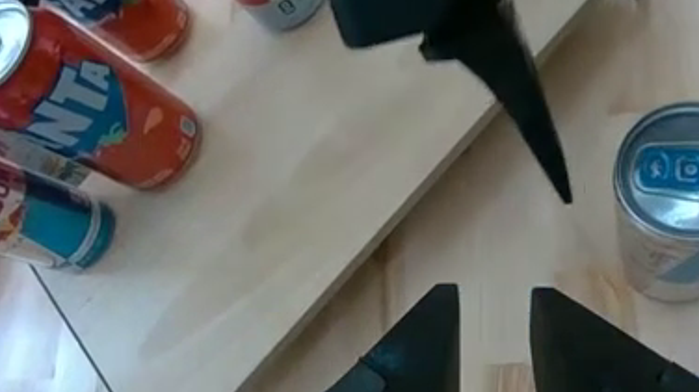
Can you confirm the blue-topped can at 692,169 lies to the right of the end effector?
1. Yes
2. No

1

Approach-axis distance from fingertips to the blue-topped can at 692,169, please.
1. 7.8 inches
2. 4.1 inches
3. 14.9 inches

2

